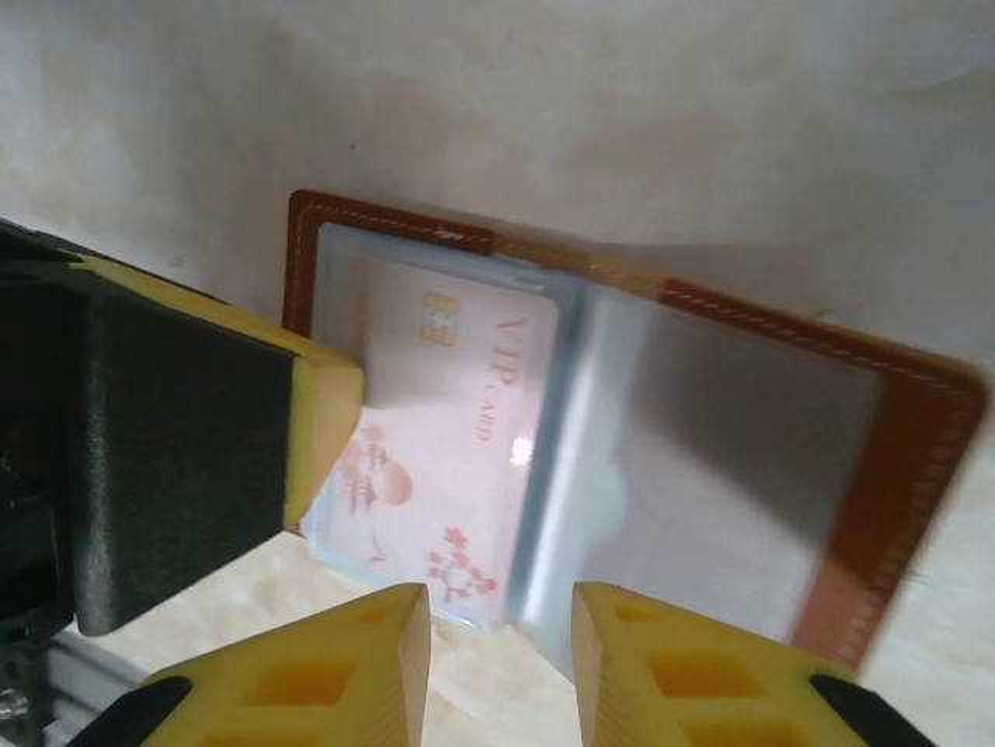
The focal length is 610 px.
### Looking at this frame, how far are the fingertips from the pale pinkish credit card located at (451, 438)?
The gap is 0.062 meters.

